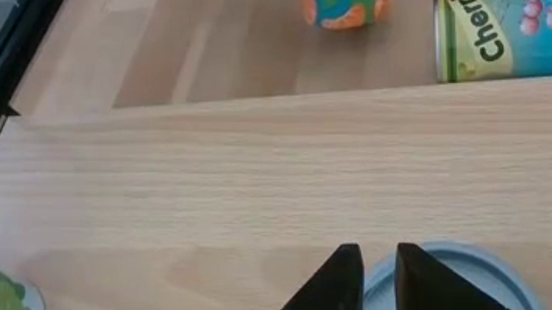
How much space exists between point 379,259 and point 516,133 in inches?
3.67

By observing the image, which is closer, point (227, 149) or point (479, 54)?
point (479, 54)

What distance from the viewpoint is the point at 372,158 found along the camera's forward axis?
10.04 inches

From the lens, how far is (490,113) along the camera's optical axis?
0.818 feet

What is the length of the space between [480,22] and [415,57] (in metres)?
0.083

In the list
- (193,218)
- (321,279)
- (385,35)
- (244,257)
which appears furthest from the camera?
(385,35)

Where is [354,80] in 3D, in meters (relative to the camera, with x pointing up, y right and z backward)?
(0.050, 0.054, -0.343)

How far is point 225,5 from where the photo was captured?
1.386 feet

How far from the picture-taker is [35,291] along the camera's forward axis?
10.35 inches

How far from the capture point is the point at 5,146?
33.6cm

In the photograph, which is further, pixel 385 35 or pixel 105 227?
pixel 385 35

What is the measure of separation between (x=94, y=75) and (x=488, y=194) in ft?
1.050

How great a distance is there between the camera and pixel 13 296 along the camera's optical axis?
0.797 feet

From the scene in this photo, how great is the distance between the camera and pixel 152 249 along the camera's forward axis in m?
0.264

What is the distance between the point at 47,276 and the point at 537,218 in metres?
0.245

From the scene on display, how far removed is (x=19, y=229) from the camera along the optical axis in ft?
0.971

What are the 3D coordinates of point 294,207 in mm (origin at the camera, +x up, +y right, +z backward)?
(-26, 10, -253)

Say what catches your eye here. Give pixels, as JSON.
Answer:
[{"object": "grey tops", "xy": [508, 293]}]
